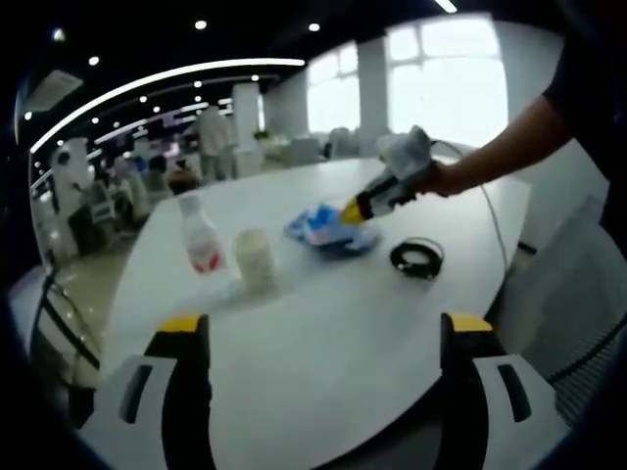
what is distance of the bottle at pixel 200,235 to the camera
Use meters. 0.250 meters
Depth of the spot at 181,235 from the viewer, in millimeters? 503 millimeters
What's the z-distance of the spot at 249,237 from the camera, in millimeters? 326 millimeters
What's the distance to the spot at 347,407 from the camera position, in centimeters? 15.7 centimeters
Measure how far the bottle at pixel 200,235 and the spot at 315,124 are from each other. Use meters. 4.603 meters
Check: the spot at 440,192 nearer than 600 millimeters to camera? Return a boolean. true
